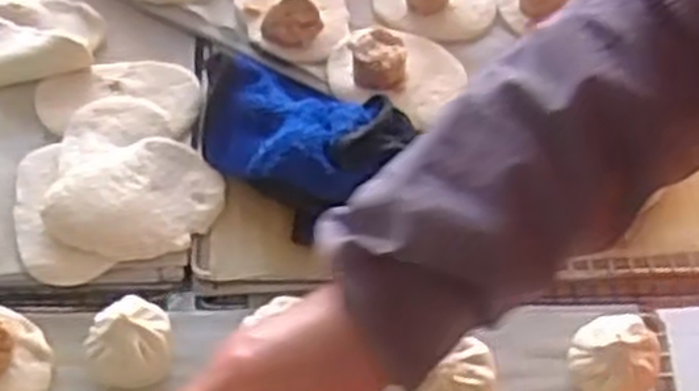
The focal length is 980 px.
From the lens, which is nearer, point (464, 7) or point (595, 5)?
point (595, 5)

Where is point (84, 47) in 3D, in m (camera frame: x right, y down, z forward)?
(-0.197, -0.110, 0.736)

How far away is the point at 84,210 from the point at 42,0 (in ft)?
0.710

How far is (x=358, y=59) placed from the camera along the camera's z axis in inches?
27.69

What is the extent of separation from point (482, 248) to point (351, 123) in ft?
0.806

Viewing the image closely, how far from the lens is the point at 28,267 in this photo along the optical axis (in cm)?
64.1

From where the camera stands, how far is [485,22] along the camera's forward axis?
0.766 m

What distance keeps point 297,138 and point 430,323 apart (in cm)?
22.9

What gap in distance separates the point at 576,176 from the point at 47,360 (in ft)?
1.200

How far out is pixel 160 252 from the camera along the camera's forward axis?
65.0cm

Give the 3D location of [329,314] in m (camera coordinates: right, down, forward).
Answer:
(-0.009, 0.053, 0.437)

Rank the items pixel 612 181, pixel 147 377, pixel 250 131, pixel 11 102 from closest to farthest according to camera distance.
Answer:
pixel 612 181 < pixel 147 377 < pixel 250 131 < pixel 11 102

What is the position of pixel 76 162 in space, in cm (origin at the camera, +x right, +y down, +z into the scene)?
(-18.6, -2.3, 67.5)

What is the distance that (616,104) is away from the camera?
40.7 centimetres

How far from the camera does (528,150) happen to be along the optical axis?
1.342 feet

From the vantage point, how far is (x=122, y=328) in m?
0.581

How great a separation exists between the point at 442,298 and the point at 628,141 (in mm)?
104

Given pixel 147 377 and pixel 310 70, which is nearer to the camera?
pixel 147 377

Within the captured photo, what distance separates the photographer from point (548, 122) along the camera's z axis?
407mm

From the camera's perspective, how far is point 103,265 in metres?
0.642

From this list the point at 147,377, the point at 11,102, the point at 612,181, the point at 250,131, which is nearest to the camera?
the point at 612,181

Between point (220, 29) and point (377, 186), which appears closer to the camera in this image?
point (377, 186)
